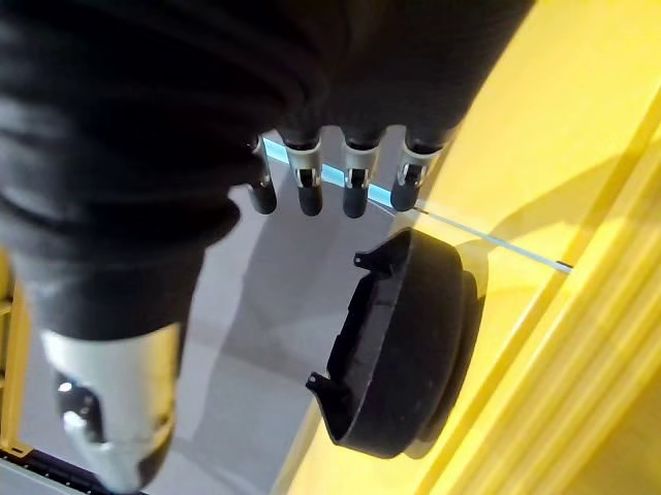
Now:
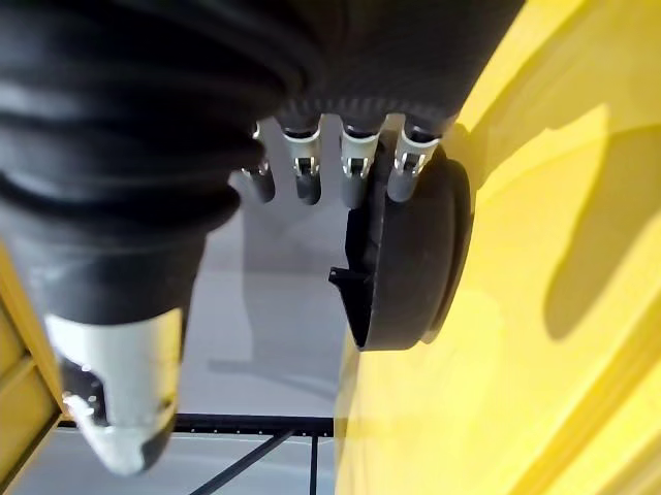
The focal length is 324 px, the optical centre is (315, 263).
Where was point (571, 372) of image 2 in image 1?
out of view
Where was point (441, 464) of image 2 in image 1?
out of view
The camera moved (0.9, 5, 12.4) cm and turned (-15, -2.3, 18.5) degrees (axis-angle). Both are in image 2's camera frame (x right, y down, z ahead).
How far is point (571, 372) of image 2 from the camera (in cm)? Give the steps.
In image 1: out of view, so can't triangulate
Depth by eye ≈ 11.7 cm
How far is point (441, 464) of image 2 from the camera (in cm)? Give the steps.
In image 1: out of view, so can't triangulate
Depth by eye ≈ 21.2 cm
